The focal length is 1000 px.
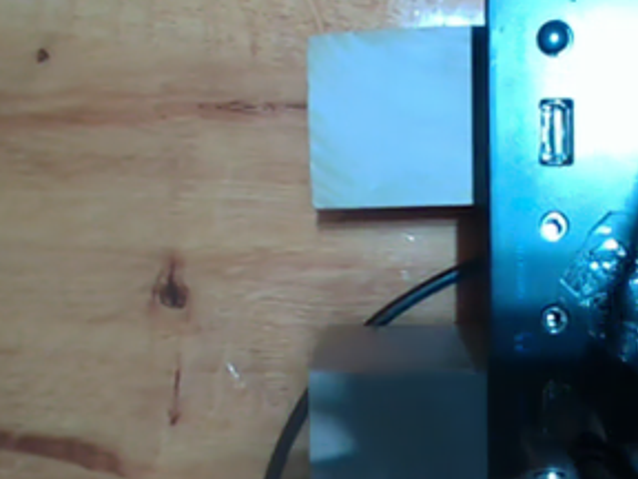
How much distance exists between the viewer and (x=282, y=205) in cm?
32.5

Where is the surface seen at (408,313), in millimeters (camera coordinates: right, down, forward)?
(29, 24, 318)

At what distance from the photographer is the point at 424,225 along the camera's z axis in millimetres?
318

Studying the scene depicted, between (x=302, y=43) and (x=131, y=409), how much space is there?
0.131m

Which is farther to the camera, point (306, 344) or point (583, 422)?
point (306, 344)

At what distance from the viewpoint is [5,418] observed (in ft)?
1.119

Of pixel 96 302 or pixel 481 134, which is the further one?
pixel 96 302

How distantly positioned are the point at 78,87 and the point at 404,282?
123mm

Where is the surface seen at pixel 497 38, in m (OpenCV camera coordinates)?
(0.042, -0.047, 0.232)

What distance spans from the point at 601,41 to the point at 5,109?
0.200 m

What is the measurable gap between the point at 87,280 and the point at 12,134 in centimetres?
5.4

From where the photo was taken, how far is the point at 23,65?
337 millimetres

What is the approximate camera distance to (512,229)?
0.232m

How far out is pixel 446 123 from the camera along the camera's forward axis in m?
0.261

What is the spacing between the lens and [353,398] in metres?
0.264

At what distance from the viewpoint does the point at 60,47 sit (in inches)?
13.19

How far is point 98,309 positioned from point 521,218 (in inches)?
6.30

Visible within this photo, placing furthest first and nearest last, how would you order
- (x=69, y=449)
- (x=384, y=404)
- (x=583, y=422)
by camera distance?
(x=69, y=449) → (x=384, y=404) → (x=583, y=422)

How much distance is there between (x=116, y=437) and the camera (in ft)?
1.101

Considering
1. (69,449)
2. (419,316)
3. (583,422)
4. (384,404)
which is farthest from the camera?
(69,449)

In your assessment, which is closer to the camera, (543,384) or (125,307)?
(543,384)

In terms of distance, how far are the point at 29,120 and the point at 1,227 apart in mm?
36

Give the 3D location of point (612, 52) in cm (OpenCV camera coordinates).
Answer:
(6.8, -4.4, 22.8)
